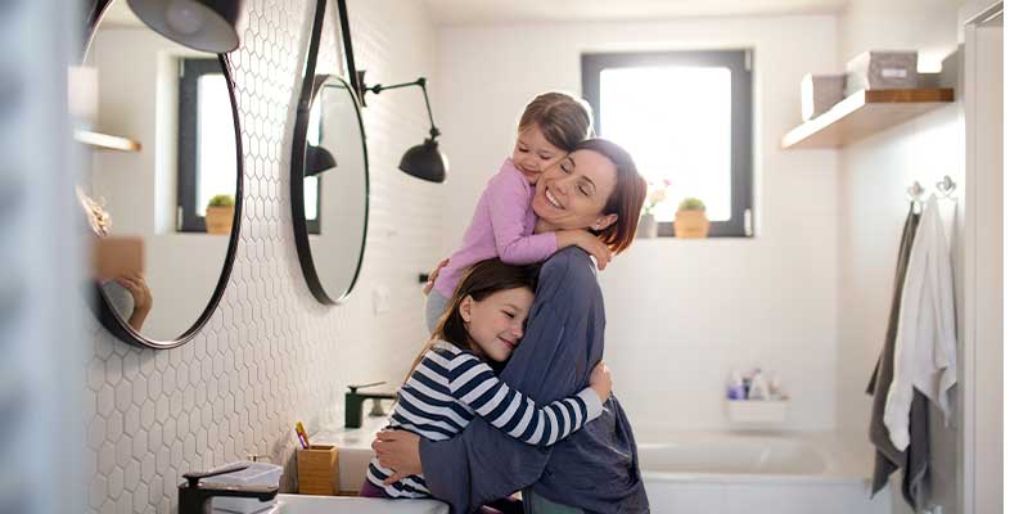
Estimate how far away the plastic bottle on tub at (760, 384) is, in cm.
393.9
